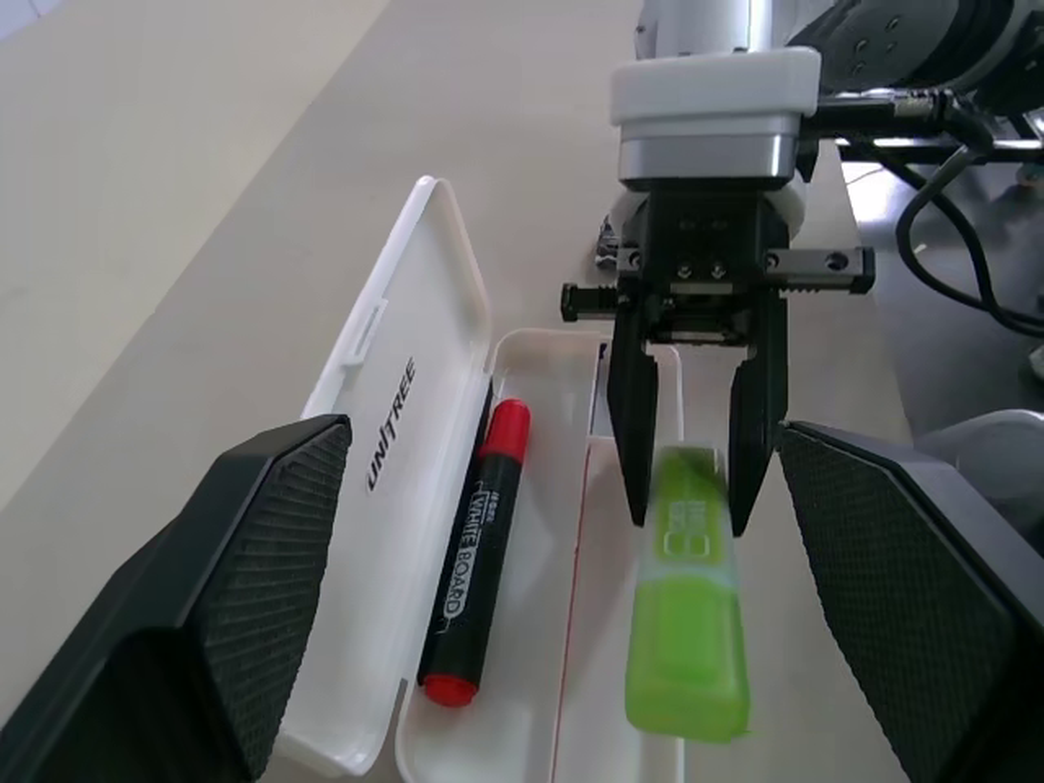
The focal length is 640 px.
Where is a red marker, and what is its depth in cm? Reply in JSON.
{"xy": [472, 571], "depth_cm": 20.9}
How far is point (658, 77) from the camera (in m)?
0.15
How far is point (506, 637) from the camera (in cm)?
20.4
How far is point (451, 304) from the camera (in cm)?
23.2
